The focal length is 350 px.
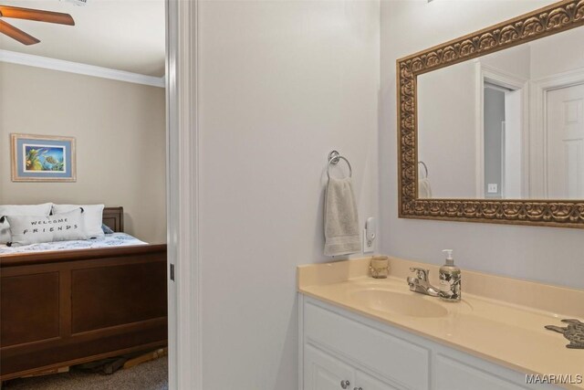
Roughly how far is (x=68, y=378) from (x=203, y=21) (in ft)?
8.31

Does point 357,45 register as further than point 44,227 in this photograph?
No

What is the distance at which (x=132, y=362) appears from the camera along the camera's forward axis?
2.60m

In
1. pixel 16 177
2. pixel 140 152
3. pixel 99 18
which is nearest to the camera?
pixel 99 18

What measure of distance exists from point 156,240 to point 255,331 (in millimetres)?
3878

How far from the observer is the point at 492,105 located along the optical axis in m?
1.40

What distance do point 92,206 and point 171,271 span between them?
3404 millimetres

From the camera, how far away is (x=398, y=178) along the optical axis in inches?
69.1

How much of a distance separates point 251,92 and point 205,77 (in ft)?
0.65

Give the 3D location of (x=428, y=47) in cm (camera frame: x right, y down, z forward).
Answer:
(63, -69, 164)

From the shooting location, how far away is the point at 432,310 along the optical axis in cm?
137

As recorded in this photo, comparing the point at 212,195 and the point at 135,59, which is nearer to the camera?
the point at 212,195

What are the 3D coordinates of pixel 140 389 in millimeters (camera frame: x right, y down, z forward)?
(-975, 1254, 2273)

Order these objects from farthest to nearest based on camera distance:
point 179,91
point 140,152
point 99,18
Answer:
1. point 140,152
2. point 99,18
3. point 179,91

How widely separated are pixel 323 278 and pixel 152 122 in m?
4.13

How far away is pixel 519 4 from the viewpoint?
1.31 metres

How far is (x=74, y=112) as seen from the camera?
14.3ft

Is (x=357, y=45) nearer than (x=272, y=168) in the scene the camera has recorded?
No

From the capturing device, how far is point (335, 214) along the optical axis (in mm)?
1595

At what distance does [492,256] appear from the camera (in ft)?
4.58

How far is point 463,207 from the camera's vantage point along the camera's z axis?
1486 mm

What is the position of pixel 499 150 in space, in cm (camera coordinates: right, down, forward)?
(81, -17, 138)

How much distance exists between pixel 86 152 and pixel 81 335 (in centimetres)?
278
